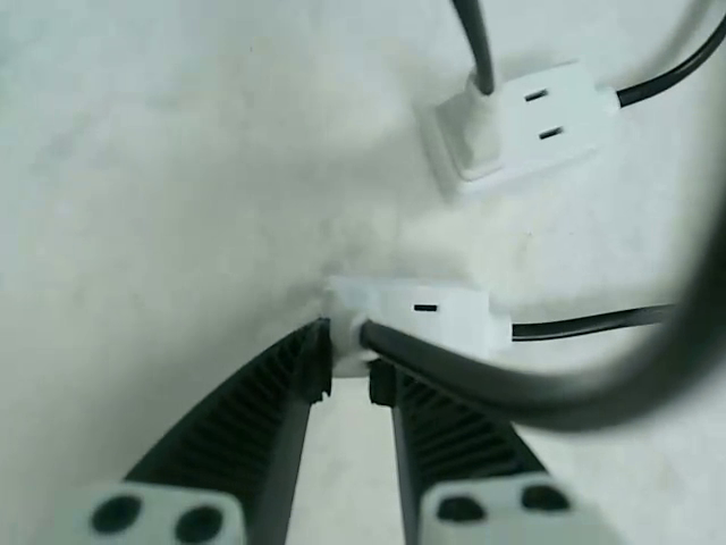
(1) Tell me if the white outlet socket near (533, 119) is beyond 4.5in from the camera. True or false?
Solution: True.
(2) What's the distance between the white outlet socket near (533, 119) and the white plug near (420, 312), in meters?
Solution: 0.068m.
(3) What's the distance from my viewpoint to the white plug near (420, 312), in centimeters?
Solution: 14.4cm.
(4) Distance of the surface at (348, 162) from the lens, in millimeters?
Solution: 168mm.
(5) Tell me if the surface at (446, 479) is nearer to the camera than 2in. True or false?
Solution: False.
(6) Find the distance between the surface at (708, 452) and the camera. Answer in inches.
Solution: 6.1in.
